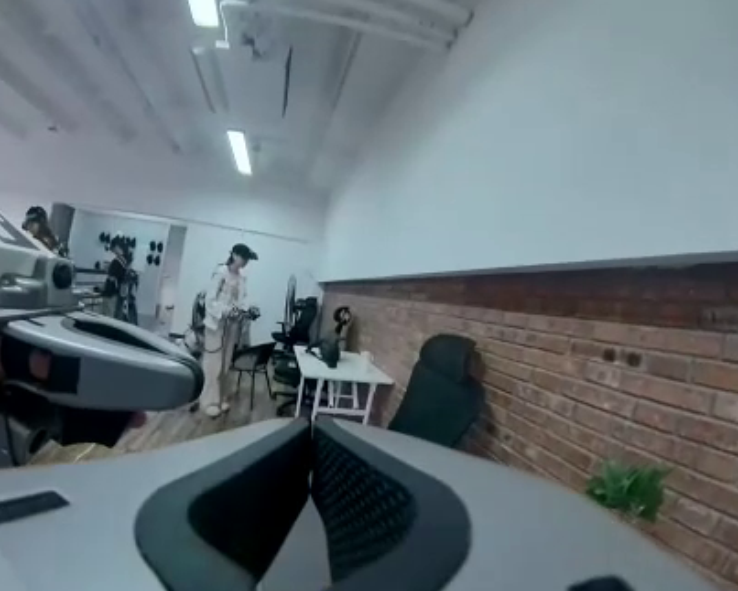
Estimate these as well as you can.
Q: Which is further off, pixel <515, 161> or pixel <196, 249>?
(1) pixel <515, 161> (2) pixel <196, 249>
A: 2
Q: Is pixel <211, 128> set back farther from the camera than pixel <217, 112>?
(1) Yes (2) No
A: 1
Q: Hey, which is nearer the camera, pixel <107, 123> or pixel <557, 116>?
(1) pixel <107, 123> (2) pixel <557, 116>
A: 2
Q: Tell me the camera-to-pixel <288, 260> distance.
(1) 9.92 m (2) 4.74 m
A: 2
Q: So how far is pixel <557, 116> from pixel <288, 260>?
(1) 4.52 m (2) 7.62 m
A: 1
